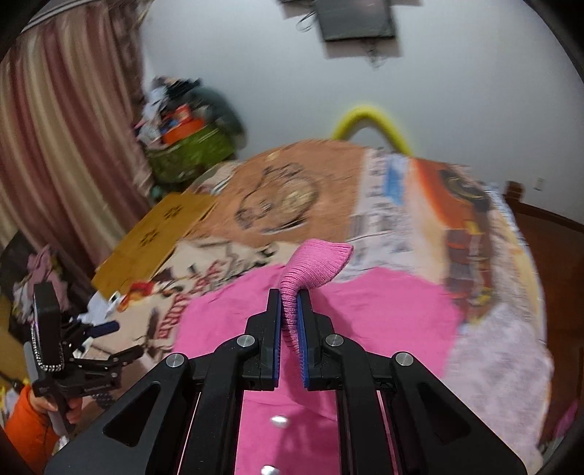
[request] Need to know how much deeper point <139, 171> is than point <399, 269>. No need to be exact.
[reply] Point <139, 171> is 119 centimeters farther back.
[request] Could you estimate how far point <300, 211> is from the camera? No need to be exact.
[reply] 51 centimeters from the camera.
[request] camera to point <377, 79> distance pls
No need to be exact.
[reply] About 90 centimeters.
[request] the depth at point <333, 202>? No need to be exact.
[reply] The depth is 48 centimeters.
[request] Can you tell me whether point <192, 372> or point <412, 68> is closer to the camera?
[reply] That's point <192, 372>.
